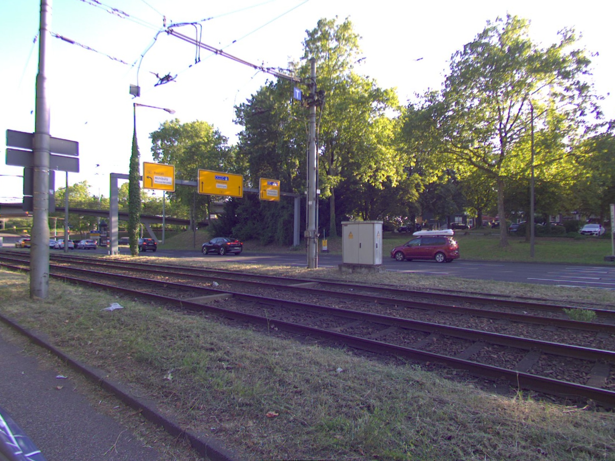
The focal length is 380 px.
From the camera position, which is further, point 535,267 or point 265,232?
point 265,232

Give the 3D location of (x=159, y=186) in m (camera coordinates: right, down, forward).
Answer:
(-11.34, -3.30, 29.27)

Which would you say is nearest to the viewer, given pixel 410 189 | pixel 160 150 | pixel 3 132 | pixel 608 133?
pixel 3 132

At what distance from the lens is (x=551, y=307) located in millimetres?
7954

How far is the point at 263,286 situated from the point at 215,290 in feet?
6.46

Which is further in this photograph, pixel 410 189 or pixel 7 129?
pixel 410 189

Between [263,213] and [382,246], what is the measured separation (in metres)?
36.2

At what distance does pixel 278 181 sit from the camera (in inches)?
1752

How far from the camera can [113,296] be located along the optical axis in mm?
9781

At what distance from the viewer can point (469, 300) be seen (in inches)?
352

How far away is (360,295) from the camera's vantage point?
1029 centimetres

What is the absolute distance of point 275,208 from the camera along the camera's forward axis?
4678 cm

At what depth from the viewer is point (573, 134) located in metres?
27.3

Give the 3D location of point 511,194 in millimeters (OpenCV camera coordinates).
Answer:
(19315, -3276, 36508)

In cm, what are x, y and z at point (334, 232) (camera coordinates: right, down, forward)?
(284, 28, 4038)

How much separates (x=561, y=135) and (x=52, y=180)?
92.5 feet

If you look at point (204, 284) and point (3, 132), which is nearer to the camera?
point (3, 132)

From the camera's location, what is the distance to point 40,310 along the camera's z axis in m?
6.69

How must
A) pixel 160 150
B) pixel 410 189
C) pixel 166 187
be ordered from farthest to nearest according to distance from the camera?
pixel 160 150 > pixel 410 189 > pixel 166 187

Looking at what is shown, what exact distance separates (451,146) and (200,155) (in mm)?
33908

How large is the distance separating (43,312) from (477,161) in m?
34.2

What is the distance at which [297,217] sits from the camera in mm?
40162

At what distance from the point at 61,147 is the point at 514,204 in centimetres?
3654
